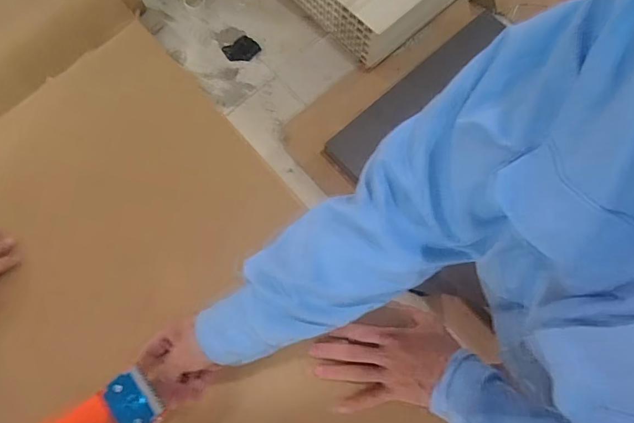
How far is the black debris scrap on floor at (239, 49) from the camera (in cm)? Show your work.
Opposite edges: (227, 59), (256, 41)
Physical size ~ 13.3 cm
Size in pixels = sqrt((256 - 227)**2 + (59 - 41)**2) = 34 px
Focal length ~ 430 px
Distance = focal length * physical size / size in pixels = 430 * 13.3 / 34 = 168.2 cm
